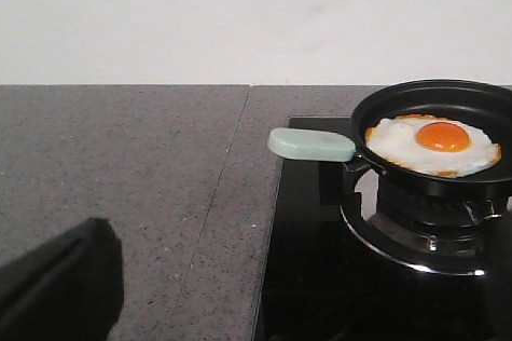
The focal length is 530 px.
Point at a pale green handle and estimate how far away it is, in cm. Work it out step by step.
Location: (292, 142)
Edges: (268, 142), (355, 148)
Apparent size = sqrt((355 - 268)**2 + (148 - 142)**2) = 87 px
Actual size ~ 6.2 cm
Depth = focal length * actual size / apparent size = 530 * 6.2 / 87 = 37.8 cm
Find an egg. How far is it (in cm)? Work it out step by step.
Location: (441, 147)
Edges: (365, 133), (500, 157)
Apparent size = sqrt((500 - 365)**2 + (157 - 133)**2) = 137 px
Actual size ~ 10.9 cm
Depth = focal length * actual size / apparent size = 530 * 10.9 / 137 = 42.2 cm
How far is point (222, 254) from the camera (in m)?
0.431
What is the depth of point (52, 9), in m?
0.660
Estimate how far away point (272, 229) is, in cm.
45.3
